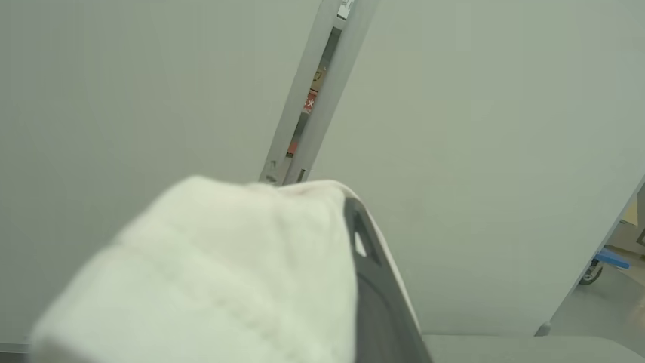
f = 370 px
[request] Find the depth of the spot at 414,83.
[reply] I'd estimate 675 mm.
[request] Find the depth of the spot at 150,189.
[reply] I'd estimate 586 mm.
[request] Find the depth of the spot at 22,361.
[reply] I'd estimate 645 mm.
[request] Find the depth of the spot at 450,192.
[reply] I'd estimate 806 mm.
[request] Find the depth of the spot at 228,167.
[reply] I'd estimate 618 mm.
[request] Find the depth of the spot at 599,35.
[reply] I'd estimate 763 mm.
